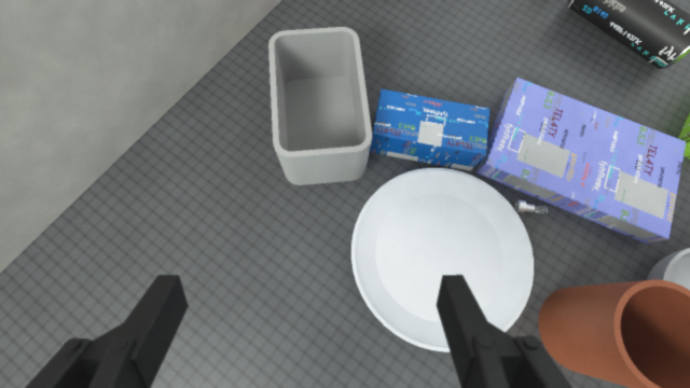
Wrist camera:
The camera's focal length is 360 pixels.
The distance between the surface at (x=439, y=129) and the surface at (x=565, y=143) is 13.2 cm.
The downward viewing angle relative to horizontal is 72 deg.
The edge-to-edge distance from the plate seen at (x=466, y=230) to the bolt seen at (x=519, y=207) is 0.8 cm.
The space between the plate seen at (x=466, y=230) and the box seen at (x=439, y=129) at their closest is 0.8 cm.
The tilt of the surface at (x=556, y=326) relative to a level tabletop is 90 deg.
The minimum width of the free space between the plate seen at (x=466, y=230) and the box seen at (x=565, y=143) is 1.2 cm.
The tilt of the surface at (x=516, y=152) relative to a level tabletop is 0 deg.
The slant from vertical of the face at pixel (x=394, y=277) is 90 deg.
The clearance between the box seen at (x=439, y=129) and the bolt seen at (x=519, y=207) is 5.3 cm.
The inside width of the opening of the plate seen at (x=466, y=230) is 16.4 cm.
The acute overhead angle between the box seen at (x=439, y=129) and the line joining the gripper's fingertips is 11 deg.
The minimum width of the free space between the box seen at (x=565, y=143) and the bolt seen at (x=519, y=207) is 0.8 cm.
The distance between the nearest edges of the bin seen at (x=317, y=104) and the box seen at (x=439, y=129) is 0.5 cm.
